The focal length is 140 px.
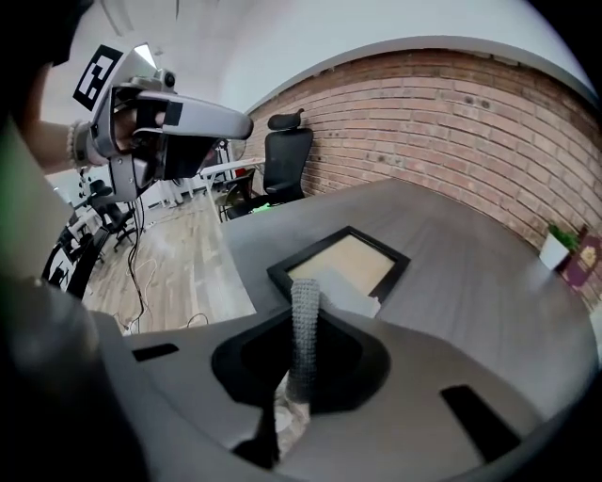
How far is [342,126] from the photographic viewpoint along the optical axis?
0.769 m

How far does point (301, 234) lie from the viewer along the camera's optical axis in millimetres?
238

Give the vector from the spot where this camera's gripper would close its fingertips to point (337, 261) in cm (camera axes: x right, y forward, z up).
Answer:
(4.7, 7.1, 2.2)

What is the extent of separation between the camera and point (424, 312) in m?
0.120

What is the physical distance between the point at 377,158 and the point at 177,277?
1.860 meters

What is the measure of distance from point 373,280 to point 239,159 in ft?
11.704

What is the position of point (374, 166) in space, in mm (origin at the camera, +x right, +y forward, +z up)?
(400, 724, 412)

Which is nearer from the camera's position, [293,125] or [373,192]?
[373,192]

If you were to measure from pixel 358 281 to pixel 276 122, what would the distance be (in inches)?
51.86

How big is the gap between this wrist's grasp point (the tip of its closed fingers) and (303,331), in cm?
2.6

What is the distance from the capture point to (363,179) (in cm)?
81.7

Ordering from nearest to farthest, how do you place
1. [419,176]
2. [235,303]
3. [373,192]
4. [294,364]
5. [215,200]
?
[294,364], [373,192], [419,176], [235,303], [215,200]

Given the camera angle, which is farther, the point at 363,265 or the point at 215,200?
the point at 215,200

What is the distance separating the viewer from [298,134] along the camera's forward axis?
3.083 ft

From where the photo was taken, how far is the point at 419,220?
0.283 meters

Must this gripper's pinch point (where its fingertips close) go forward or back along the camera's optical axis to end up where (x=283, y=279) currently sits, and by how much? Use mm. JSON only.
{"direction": "forward", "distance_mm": 43}

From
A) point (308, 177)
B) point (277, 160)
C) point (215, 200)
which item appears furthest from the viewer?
point (215, 200)

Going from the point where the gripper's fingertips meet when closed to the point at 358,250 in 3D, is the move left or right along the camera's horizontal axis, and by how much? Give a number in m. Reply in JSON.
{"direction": "right", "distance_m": 0.082}

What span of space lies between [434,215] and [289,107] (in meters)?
1.481

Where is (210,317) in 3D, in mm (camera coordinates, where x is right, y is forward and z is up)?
(-663, 798, -560)

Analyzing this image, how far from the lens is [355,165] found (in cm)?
82.4

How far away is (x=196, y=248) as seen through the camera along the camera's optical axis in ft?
4.619

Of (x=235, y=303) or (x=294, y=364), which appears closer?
(x=294, y=364)

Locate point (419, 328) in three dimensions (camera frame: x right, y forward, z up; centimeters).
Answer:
(11.6, 10.7, -9.3)

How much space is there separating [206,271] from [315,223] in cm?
132.3

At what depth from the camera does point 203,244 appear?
4.815 ft

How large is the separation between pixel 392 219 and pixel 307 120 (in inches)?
46.07
